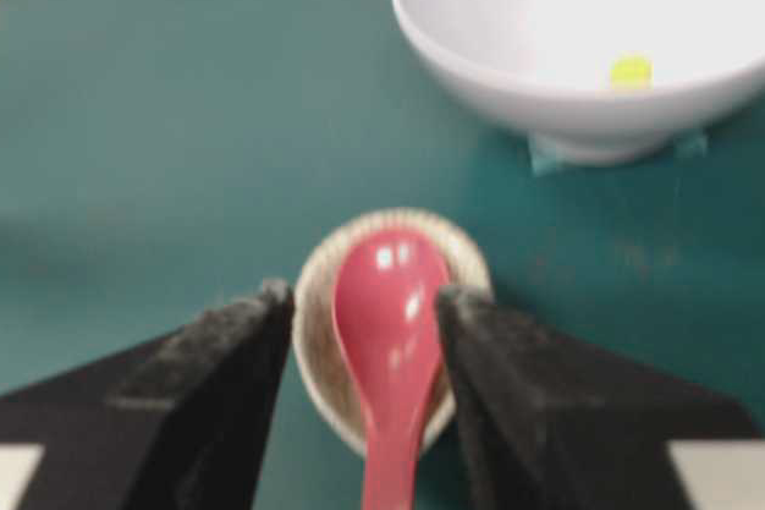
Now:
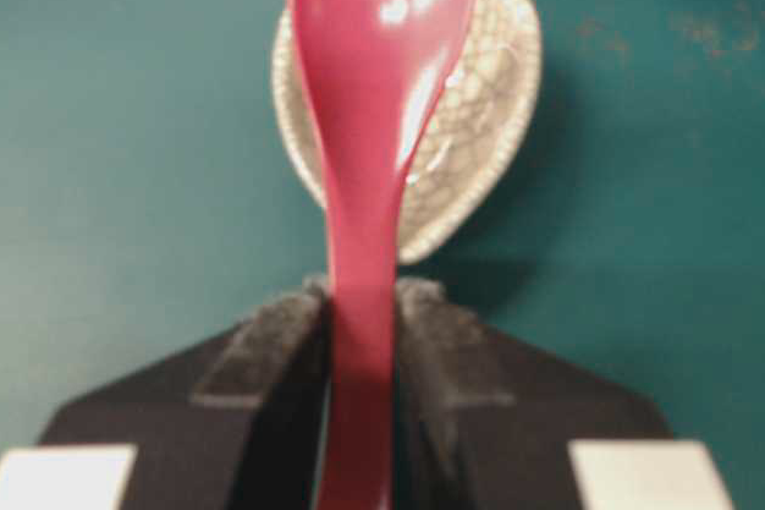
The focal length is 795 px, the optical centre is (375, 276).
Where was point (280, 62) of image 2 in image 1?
[297, 324]
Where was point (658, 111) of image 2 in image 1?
[603, 321]
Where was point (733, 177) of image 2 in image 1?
[670, 367]
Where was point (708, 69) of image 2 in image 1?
[640, 281]
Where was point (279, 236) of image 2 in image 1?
[310, 456]
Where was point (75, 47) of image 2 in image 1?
[147, 322]
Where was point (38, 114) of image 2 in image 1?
hidden
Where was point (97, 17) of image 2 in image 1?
[163, 298]
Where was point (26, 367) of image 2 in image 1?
out of view
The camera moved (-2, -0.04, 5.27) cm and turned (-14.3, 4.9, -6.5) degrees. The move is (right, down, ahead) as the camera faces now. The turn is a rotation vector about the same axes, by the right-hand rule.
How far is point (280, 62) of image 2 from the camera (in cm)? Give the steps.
In image 1: (297, 324)
Lens distortion: small
Without the rotation = (297, 324) rotated by (14.3, -4.9, 6.5) degrees = (232, 110)
Disparity in x = 232 - 280 = -48 px
Pixels from centre = 232 - 375 = -143 px
Depth = (focal length * move right - pixels from centre * move ahead) / disparity = (795 * (-2) - (-143) * 5.27) / (-48) = (-1590 - (-753.61)) / (-48) = -836.39 / (-48) = 17.4 cm
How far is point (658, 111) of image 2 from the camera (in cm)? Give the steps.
In image 1: (603, 321)
Lens distortion: small
Without the rotation = (603, 321) rotated by (14.3, -4.9, 6.5) degrees = (538, 144)
Disparity in x = 538 - 658 = -120 px
Pixels from centre = 538 - 375 = 163 px
Depth = (focal length * move right - pixels from centre * move ahead) / disparity = (795 * (-2) - 163 * 5.27) / (-120) = (-1590 - 859.01) / (-120) = -2449.01 / (-120) = 20.4 cm
